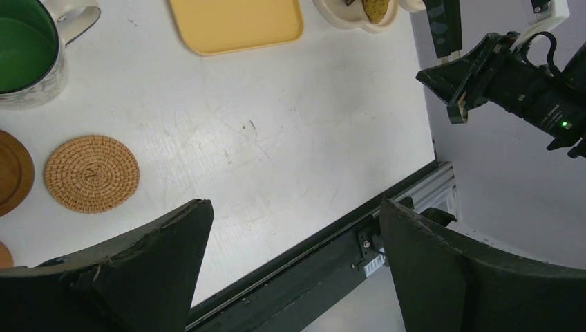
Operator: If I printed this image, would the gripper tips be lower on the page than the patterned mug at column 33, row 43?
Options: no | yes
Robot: yes
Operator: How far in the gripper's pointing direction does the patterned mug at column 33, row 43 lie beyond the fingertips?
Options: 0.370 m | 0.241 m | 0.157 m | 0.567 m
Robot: 0.241 m
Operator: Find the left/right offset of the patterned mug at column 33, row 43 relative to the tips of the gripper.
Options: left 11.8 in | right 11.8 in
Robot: left 11.8 in
